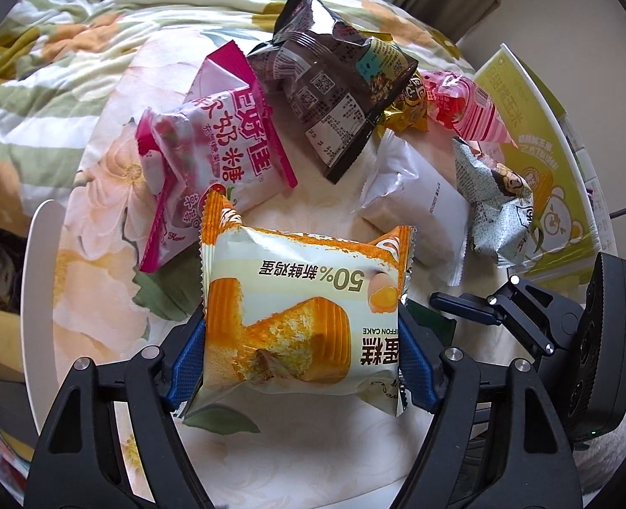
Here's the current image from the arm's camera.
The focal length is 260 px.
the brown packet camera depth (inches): 5.4
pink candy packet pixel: (218, 152)
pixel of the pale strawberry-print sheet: can't see any pale strawberry-print sheet
